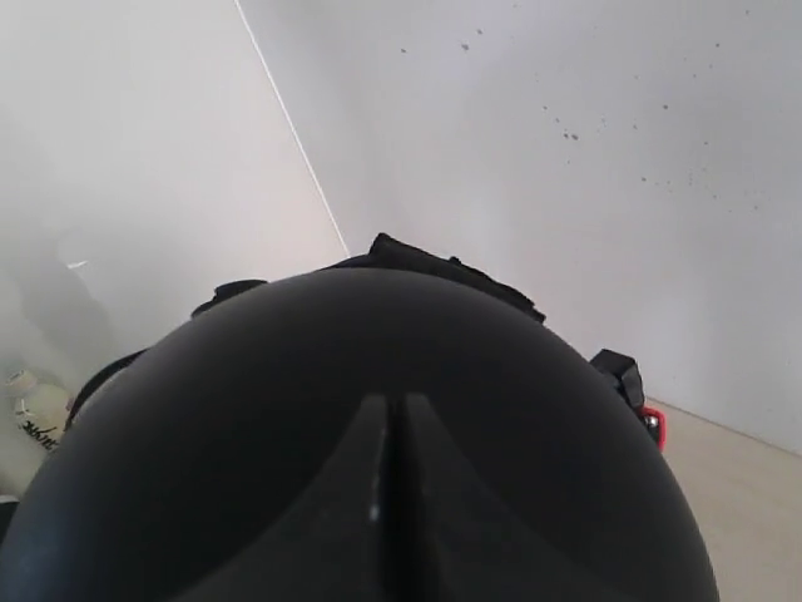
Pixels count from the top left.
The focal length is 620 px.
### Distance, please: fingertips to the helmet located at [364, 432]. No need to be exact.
~1 in

